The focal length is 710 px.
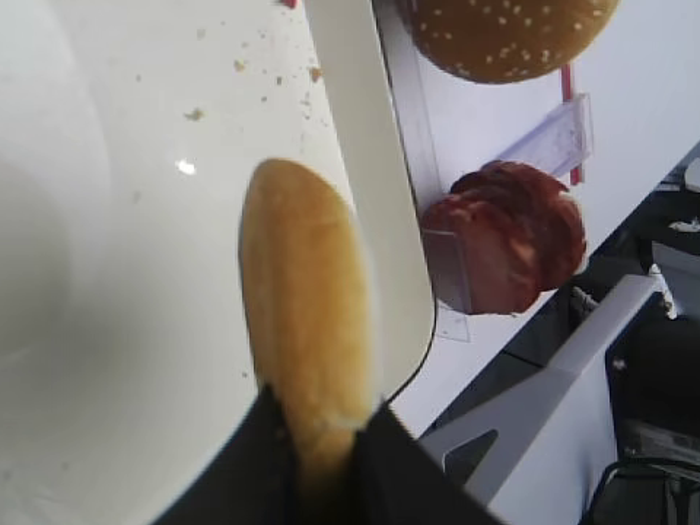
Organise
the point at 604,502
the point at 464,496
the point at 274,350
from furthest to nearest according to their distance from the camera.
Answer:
the point at 604,502 → the point at 274,350 → the point at 464,496

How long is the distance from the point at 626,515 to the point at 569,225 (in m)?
0.269

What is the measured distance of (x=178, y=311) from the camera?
9.15 inches

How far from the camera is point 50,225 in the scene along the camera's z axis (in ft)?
0.642

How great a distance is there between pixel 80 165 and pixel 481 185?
168mm

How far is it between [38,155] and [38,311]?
0.142 ft

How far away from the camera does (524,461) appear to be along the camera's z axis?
1.460 feet

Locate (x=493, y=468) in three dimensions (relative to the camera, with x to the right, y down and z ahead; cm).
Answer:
(8.9, 12.9, 45.3)

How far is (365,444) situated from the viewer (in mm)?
93

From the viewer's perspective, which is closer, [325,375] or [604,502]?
[325,375]

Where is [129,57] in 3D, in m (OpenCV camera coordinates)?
(-0.065, -0.060, 0.207)

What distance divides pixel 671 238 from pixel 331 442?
131.5 centimetres

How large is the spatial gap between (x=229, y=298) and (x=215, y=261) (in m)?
0.015

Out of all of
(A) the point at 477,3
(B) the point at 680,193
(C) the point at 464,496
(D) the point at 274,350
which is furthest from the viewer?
(B) the point at 680,193

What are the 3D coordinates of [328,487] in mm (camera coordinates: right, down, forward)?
(-3, 31, 97)

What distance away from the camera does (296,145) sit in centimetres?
26.2

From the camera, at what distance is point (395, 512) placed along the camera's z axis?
0.076 m

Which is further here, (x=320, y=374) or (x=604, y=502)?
(x=604, y=502)

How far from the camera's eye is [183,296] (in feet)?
0.765

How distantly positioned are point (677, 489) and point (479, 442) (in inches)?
4.83

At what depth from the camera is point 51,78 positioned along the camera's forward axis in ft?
0.625

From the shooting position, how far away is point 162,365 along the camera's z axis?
231mm

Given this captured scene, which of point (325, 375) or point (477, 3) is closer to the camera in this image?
point (325, 375)
